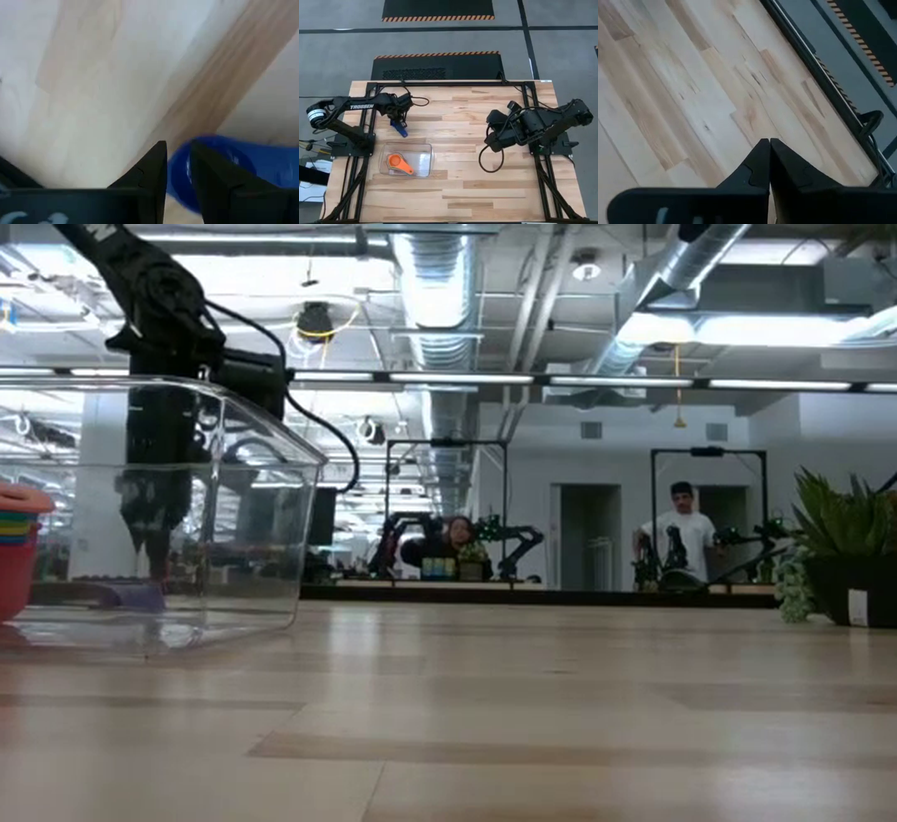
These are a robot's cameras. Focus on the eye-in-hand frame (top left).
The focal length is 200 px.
The camera is separated from the blue measuring cup located at (269, 168) by 4.4 in.
The range from the camera to pixel (5, 68) is 6.7 in.
Going straight from pixel (215, 163) to the blue measuring cup located at (269, 168) covers 2.3 in.
Pixel (208, 191) lies at a distance from pixel (103, 96) of about 4.1 in.
The distance separating pixel (55, 164) and pixel (5, 68) is roughly 3.6 in.
Between pixel (208, 191) and pixel (51, 171), the nearer to the camera turns out to be pixel (208, 191).
As the crow flies, pixel (16, 131) to pixel (51, 171) is 1.9 in.
